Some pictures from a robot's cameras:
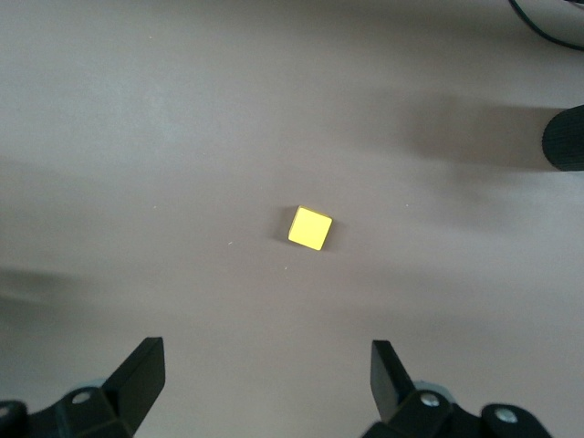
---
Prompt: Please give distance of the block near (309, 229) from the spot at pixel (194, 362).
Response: ~30.1 centimetres

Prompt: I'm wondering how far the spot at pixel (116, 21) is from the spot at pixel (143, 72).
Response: ~8.2 centimetres

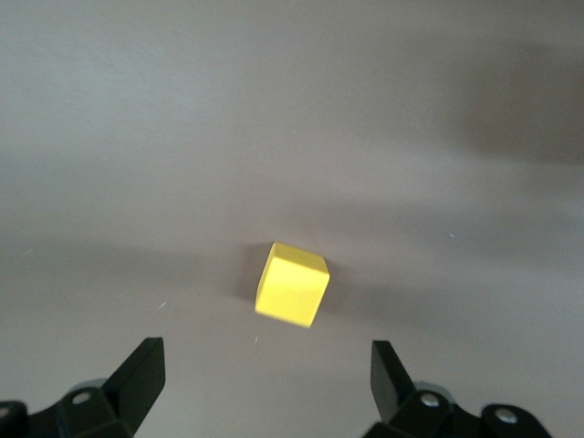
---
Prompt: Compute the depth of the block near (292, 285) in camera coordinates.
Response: ~29.0 centimetres

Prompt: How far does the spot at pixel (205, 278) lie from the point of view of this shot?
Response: ~33.5 centimetres

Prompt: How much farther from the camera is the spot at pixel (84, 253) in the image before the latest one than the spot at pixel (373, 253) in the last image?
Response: 22.6 centimetres

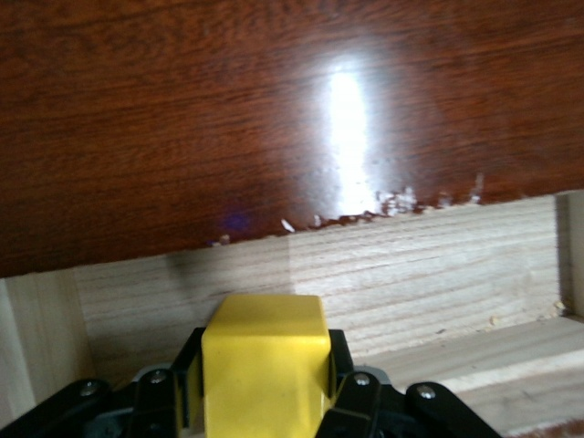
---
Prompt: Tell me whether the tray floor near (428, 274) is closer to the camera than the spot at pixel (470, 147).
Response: no

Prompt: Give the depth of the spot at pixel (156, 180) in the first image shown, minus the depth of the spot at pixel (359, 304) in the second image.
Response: 20.1 centimetres

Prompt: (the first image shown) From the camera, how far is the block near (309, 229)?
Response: ~51.2 centimetres

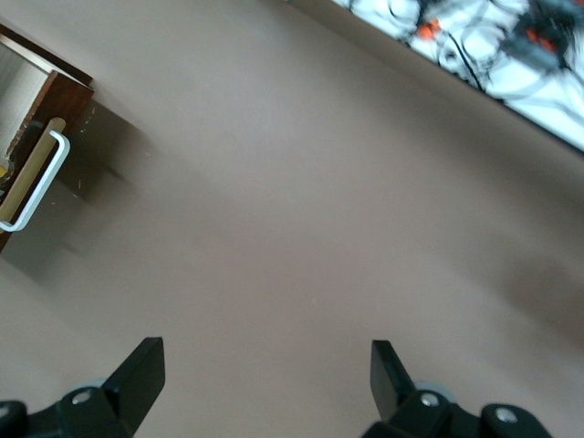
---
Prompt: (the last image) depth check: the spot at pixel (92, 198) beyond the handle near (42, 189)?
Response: yes

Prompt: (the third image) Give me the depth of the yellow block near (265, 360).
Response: ~13.1 centimetres

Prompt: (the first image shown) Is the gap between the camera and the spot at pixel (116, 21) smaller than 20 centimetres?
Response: no

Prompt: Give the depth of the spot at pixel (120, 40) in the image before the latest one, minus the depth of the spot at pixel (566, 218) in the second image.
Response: -23.0 centimetres

